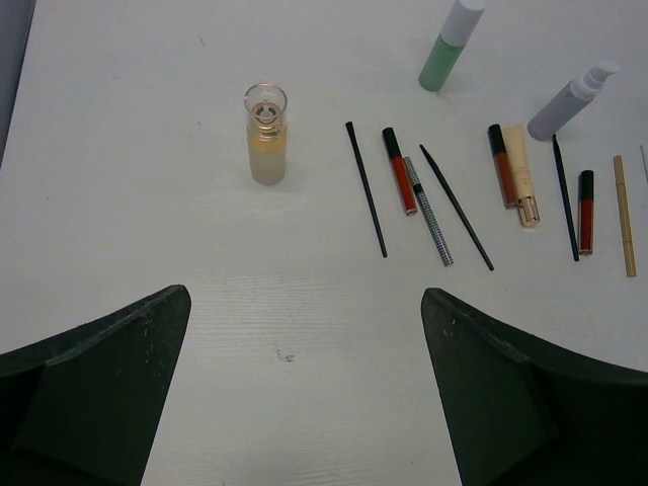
**If someone who confuses left with right were asked to point at the object on the left here, which would they point at, the frosted beige bottle at <266, 101> or the beige tube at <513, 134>?**
The beige tube.

**Moving at the same steady speed straight from the camera, which could the gripper reach first, the frosted beige bottle at <266, 101> or the beige tube?**
The frosted beige bottle.

**If you read the photo like a line of English text, does the beige tube come before or after the middle?**
After.

**Scanning the photo from its left edge to its right, does the centre come before or after the green white-capped bottle at <441, 60>?**
Before.

**With a depth crop keeping only points farther than some threshold, which of the frosted beige bottle at <266, 101> or the beige tube could be kept while the other is removed?**
The beige tube.

**Split the photo with one vertical cut so the frosted beige bottle at <266, 101> and the green white-capped bottle at <441, 60> land in different parts: is the green white-capped bottle at <441, 60> in the right or left part?**
Right.

